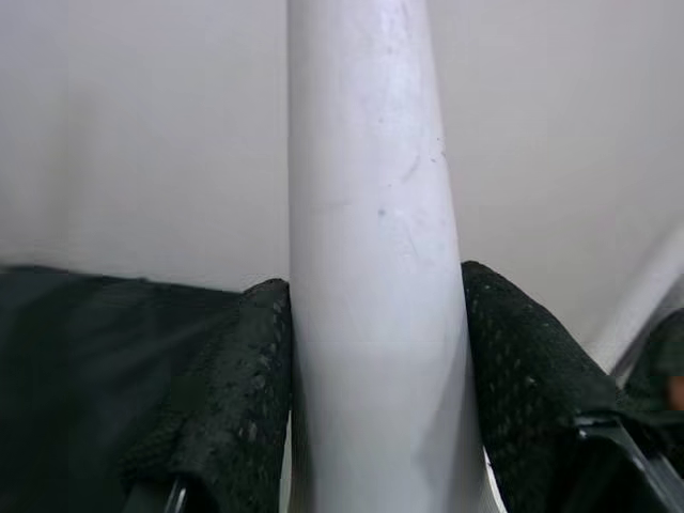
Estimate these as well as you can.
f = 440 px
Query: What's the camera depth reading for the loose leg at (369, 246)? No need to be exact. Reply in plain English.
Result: Maybe 0.08 meters.
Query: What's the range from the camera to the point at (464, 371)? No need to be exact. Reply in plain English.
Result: I'd estimate 0.08 meters.
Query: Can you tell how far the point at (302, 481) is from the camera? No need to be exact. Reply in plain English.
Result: Depth: 0.08 meters.
